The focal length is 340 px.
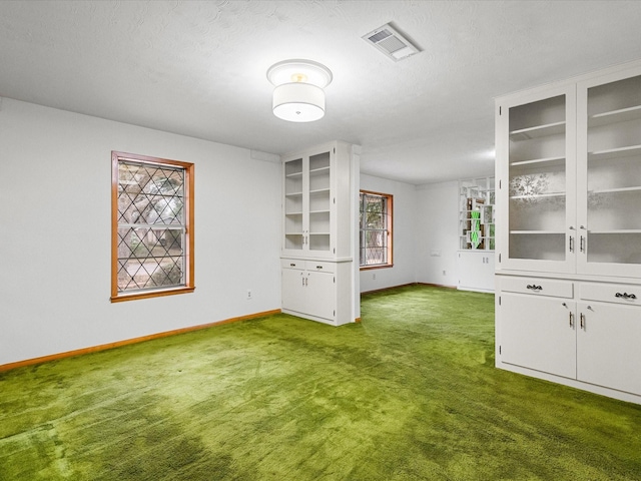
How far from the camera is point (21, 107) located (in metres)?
3.32

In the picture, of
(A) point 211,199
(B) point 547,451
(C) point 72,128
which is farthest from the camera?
(A) point 211,199

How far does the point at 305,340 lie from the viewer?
160 inches

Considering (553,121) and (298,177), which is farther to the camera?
(298,177)

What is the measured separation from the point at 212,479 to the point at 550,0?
3154 mm

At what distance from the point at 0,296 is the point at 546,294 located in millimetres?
4956

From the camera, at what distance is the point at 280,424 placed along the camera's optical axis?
7.28 feet

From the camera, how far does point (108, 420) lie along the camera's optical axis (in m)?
2.28

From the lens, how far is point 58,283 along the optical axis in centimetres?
351

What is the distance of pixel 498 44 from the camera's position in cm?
233

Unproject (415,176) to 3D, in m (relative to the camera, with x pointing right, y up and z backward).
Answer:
(2.12, 1.43, -7.59)

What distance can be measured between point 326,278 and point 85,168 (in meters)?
3.16

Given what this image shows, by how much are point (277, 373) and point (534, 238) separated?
103 inches

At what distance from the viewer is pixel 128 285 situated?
415 centimetres

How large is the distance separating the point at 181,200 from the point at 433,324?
3858 mm

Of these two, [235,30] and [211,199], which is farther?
[211,199]

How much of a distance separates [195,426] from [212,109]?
115 inches

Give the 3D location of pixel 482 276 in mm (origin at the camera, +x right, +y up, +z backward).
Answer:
(3566, -784, -7453)

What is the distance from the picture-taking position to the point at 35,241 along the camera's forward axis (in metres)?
3.39

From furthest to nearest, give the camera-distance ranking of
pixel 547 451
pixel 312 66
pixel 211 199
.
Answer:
pixel 211 199, pixel 312 66, pixel 547 451

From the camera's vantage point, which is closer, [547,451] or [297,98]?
[547,451]

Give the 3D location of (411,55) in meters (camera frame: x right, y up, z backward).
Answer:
(0.66, 1.35, -2.47)

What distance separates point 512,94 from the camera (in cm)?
309
